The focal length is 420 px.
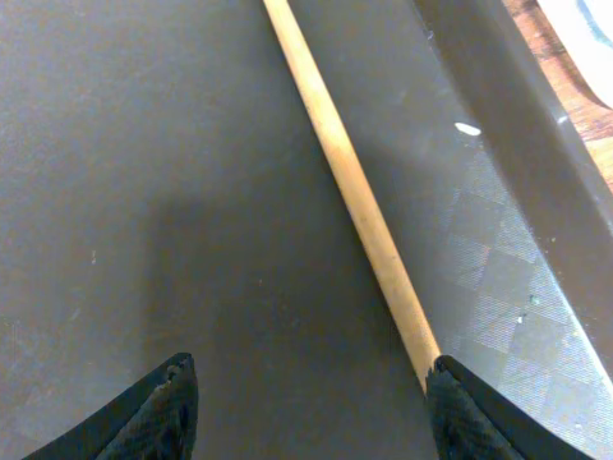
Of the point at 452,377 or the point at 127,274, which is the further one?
the point at 127,274

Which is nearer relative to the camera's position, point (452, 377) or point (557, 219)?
point (452, 377)

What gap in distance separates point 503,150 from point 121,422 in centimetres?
11.0

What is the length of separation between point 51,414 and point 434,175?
4.70 inches

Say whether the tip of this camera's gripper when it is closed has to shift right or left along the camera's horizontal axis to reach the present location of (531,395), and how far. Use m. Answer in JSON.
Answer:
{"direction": "right", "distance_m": 0.058}

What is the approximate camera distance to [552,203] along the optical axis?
108 mm

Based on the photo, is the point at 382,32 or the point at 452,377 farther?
the point at 382,32

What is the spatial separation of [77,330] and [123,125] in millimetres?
57

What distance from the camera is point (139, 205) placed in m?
0.12

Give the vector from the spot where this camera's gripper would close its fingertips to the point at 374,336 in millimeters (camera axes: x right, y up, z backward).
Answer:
(17, 6, -13)

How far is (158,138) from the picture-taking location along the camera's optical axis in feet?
0.39

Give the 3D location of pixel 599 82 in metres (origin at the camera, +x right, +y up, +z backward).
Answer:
(0.084, 0.042, -0.117)

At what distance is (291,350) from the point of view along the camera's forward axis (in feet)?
0.35

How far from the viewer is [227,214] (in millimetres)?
114

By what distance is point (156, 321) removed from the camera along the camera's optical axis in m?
0.11

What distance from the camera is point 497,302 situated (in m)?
0.11

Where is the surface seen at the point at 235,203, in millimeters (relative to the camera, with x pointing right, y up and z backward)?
(-19, 7, -114)

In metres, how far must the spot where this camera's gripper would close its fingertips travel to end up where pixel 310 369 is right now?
0.01

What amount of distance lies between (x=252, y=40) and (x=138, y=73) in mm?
34

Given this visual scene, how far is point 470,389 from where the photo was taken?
7.5 centimetres

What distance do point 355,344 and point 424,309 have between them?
0.02 meters

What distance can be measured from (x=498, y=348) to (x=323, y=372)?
0.05 metres

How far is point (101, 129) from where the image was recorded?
0.388ft

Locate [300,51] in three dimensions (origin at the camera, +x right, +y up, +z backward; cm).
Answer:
(-0.2, 5.0, -11.6)

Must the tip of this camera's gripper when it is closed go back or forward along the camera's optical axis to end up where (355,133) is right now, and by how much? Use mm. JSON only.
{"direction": "forward", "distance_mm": 22}
